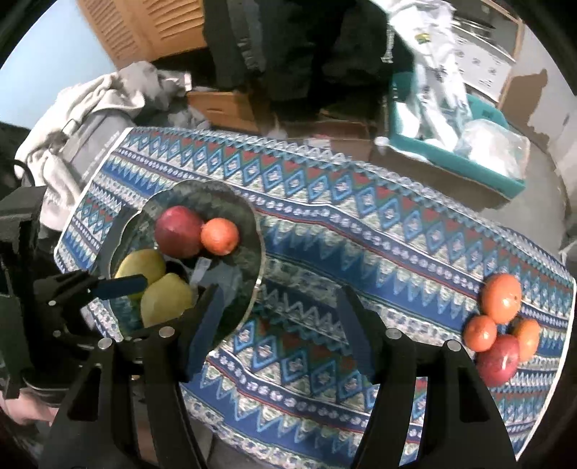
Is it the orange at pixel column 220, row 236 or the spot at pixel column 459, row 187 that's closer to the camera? The orange at pixel column 220, row 236
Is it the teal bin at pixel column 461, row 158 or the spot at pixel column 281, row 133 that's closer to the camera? The teal bin at pixel column 461, row 158
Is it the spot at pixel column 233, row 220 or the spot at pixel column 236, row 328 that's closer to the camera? The spot at pixel column 236, row 328
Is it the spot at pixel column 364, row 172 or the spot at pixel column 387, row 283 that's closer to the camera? The spot at pixel column 387, row 283
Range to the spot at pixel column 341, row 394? ~19.1 centimeters
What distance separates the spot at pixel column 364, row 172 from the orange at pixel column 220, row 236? ~20.0 centimeters
